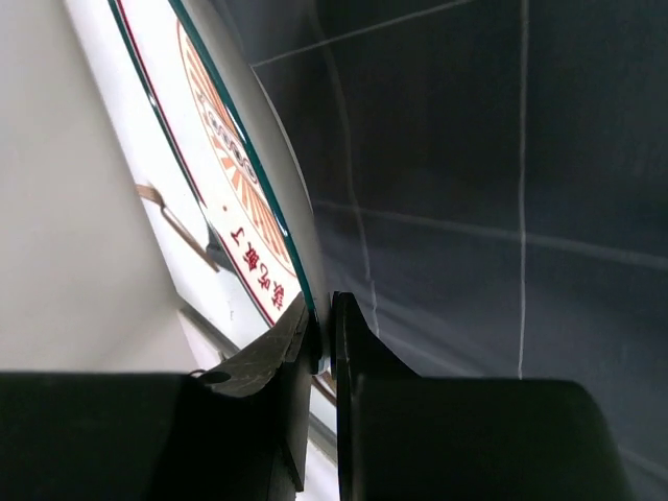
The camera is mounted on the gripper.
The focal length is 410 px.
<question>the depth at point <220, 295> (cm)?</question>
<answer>about 54.8 centimetres</answer>
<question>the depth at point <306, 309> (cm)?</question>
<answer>about 12.1 centimetres</answer>
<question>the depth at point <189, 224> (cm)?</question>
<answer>about 52.4 centimetres</answer>
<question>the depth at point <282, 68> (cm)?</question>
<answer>about 23.7 centimetres</answer>
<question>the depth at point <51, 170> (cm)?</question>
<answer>about 61.5 centimetres</answer>
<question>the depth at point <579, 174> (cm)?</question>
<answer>about 13.7 centimetres</answer>
